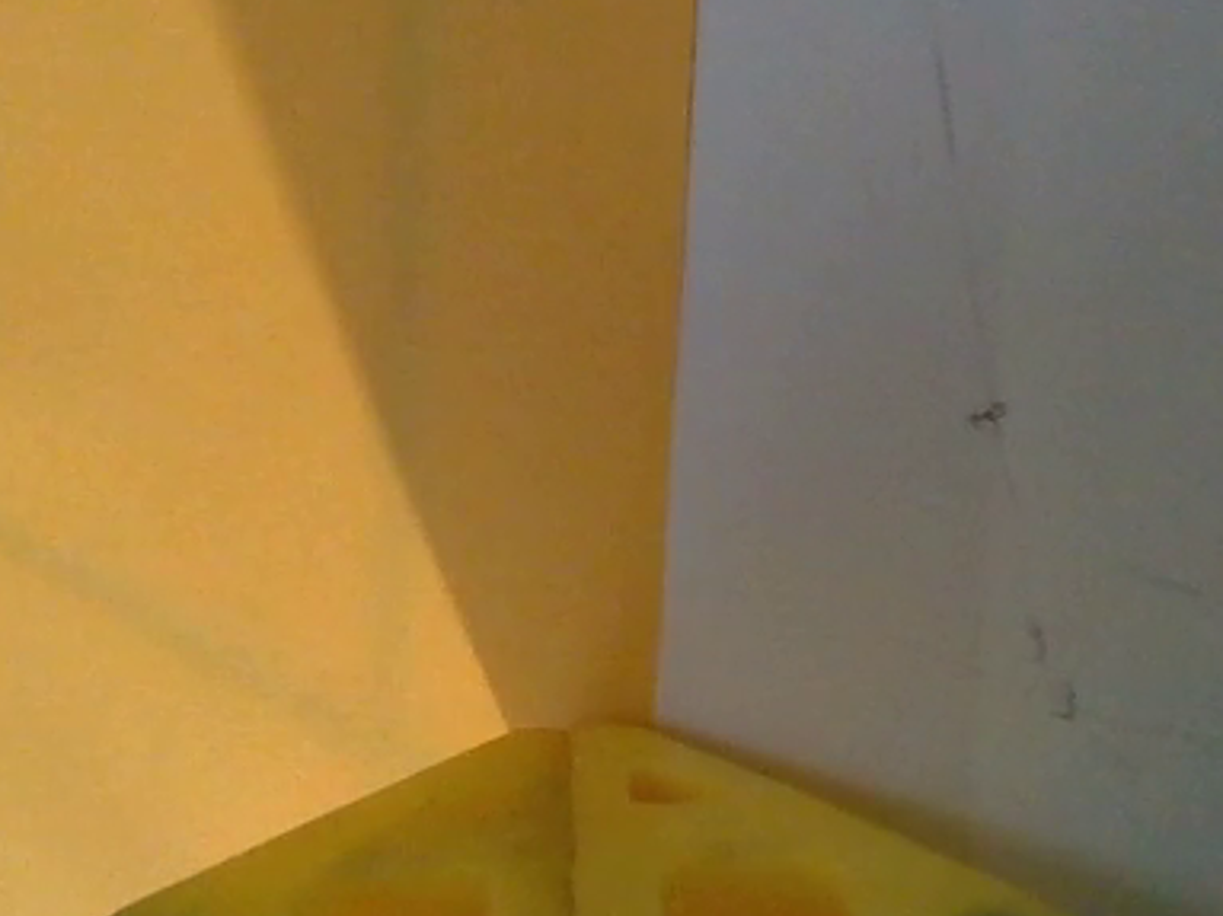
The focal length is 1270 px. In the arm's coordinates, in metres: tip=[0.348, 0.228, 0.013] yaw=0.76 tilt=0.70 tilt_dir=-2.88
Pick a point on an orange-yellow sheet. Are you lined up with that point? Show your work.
Orange-yellow sheet: pixel (106, 7)
Where the gripper would land, going straight down: (584, 787)
Error right in the picture ≈ -0.049 m
Error up in the picture ≈ 0.060 m
Picture right, in the arm's axes = (cos(yaw), sin(yaw)) = (cos(0.76), sin(0.76)) = (0.725, 0.689)
Picture up, in the arm's axes = (-sin(yaw), cos(yaw)) = (-0.689, 0.725)
Move = error right × picture right + error up × picture up = -0.049 × (0.725, 0.689) + 0.060 × (-0.689, 0.725) = (-0.077, 0.010) m
New position = tip + move = (0.348, 0.228) + (-0.077, 0.010) = (0.271, 0.238) m
Distance to move = √((-0.077)² + 0.010²) = 0.078 m
Lined up (within 0.02 m)? 0.078 ≥ 0.02, so no
